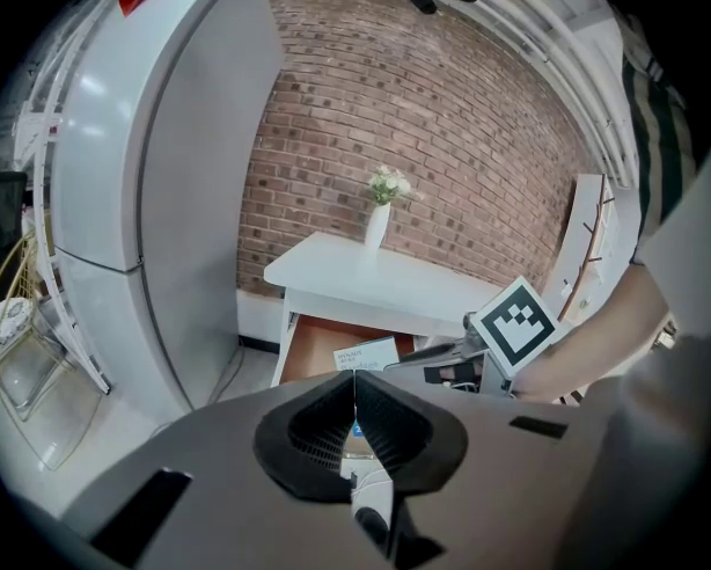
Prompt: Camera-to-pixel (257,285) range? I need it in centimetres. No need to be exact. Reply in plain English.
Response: That's 86 centimetres.

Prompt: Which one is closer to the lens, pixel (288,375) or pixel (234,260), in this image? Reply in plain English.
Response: Pixel (288,375) is nearer.

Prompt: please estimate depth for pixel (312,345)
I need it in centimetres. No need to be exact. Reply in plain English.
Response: Roughly 43 centimetres.

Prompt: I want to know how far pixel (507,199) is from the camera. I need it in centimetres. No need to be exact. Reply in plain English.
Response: Its depth is about 81 centimetres.

